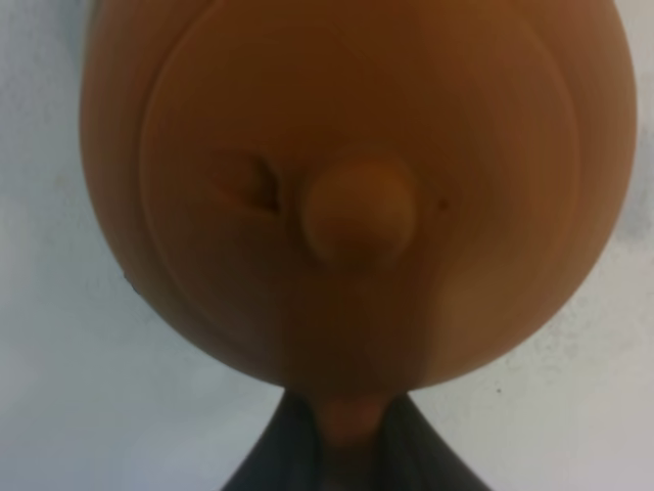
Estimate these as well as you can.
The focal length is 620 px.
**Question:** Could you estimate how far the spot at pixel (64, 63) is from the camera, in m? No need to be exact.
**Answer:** 0.17 m.

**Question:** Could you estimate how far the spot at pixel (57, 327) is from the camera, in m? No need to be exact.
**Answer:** 0.19 m.

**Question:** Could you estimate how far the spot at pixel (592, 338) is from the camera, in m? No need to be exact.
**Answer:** 0.18 m.

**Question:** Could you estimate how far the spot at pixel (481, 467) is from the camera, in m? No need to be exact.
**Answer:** 0.19 m.

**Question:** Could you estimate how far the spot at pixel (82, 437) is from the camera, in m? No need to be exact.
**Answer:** 0.20 m.

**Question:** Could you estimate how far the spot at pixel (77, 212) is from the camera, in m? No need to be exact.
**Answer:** 0.18 m.

